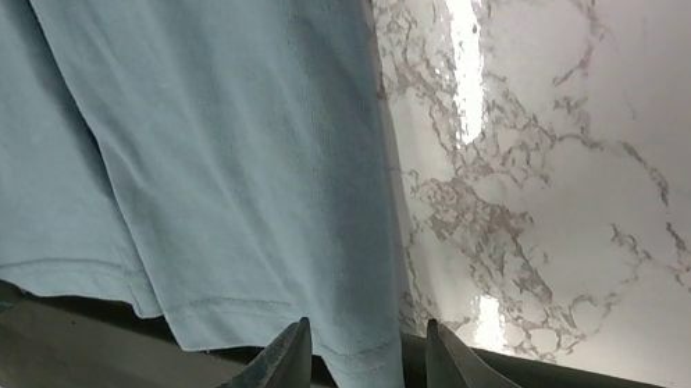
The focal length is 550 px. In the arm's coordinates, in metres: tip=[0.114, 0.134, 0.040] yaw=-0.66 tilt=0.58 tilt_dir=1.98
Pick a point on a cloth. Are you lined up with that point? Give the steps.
Cloth: pixel (159, 138)
Going straight down, the gripper lands at: (416, 275)
Gap right in the picture ≈ -0.096 m
Gap up in the picture ≈ 0.029 m
Picture right, in the arm's axes = (cos(yaw), sin(yaw)) = (cos(-0.66), sin(-0.66)) = (0.790, -0.613)
Picture up, in the arm's axes = (-sin(yaw), cos(yaw)) = (0.613, 0.790)
Move = gap right · picture right + gap up · picture up = -0.096 · (0.790, -0.613) + 0.029 · (0.613, 0.790) = (-0.058, 0.082) m
Goal = tip + move = (0.114, 0.134) + (-0.058, 0.082) = (0.056, 0.216) m
Distance to move = √((-0.058)² + 0.082²) = 0.100 m
Lined up (within 0.02 m)? 0.100 ≥ 0.02, so no
